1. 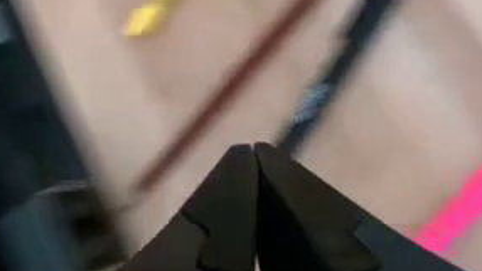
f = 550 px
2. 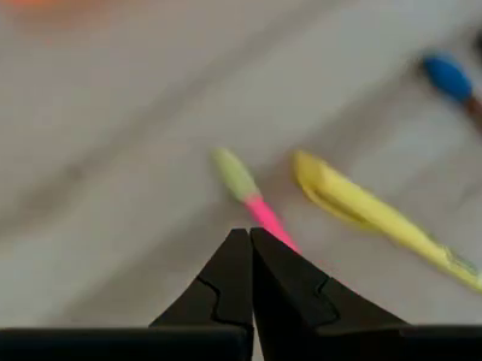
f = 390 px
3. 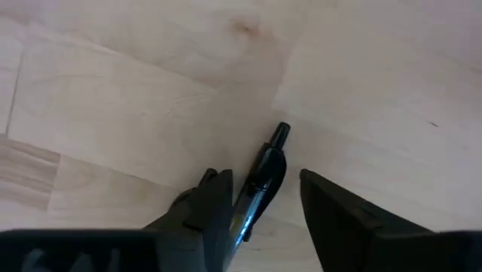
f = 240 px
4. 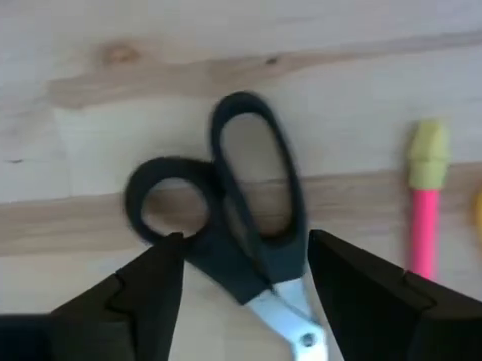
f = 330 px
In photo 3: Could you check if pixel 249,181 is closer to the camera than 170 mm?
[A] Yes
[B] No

[A]

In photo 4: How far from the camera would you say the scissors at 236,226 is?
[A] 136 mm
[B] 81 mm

[A]

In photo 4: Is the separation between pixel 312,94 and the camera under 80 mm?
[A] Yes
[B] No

[B]

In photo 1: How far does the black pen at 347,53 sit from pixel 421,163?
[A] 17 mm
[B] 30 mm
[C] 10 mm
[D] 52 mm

[D]

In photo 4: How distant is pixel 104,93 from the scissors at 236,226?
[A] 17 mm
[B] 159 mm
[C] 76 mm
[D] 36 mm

[C]

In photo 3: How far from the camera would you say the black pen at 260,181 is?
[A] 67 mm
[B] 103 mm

[B]

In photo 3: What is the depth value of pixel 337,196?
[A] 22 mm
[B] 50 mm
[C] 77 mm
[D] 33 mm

[C]

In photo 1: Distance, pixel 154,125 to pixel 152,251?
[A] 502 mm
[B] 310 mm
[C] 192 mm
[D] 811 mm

[C]

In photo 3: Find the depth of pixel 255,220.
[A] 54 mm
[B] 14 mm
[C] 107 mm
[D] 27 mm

[C]

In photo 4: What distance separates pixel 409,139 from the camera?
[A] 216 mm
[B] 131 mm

[B]

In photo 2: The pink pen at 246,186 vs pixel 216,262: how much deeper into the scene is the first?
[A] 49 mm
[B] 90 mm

[B]

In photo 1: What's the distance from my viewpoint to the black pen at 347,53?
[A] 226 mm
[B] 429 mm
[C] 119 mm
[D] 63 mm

[A]

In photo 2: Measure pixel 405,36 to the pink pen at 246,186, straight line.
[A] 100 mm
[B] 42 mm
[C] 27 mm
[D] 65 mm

[A]

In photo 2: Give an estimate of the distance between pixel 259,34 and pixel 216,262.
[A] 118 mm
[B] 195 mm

[A]

